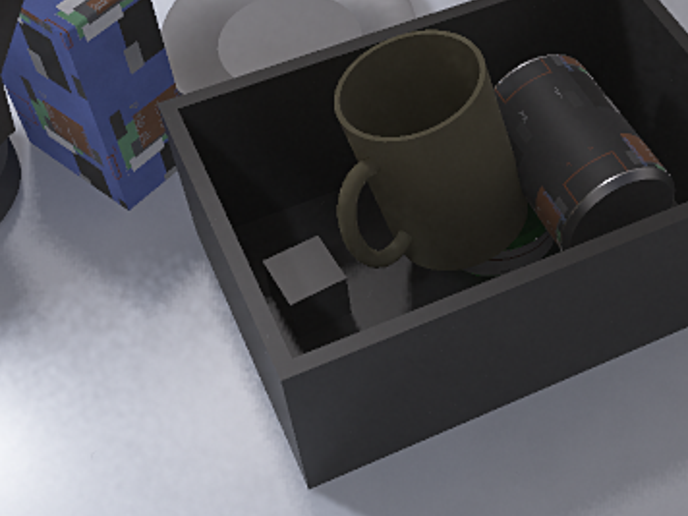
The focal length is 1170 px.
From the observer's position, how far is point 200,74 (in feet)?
2.760

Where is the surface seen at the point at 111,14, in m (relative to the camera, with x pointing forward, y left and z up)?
(0.681, 0.131, 0.138)

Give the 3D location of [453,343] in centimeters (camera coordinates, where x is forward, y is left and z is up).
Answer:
(59.7, -5.6, -4.4)

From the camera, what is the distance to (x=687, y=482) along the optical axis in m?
0.637

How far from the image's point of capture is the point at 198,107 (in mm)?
676

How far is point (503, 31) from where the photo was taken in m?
0.724

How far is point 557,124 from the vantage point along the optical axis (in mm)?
649

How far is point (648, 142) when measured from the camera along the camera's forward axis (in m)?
0.757

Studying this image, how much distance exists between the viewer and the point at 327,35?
865 millimetres

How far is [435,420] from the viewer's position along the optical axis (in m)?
0.654

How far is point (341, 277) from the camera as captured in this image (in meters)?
0.691
